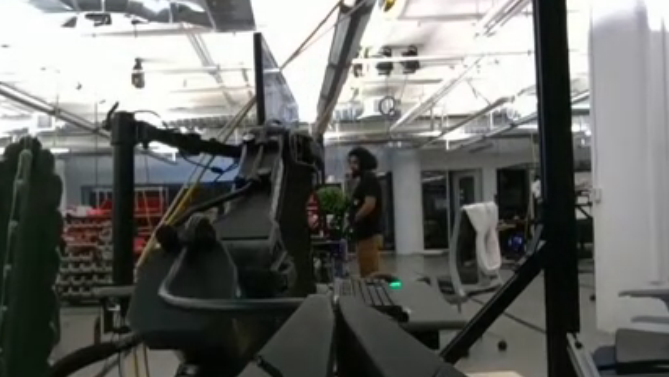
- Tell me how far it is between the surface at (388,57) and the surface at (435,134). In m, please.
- 0.85 m.
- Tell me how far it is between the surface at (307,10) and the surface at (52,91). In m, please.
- 2.47 m.
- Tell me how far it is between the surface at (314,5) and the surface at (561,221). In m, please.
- 3.40 m.
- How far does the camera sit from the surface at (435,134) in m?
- 5.19 m.
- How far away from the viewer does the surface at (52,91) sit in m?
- 4.59 m.
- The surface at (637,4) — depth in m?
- 3.50 m.
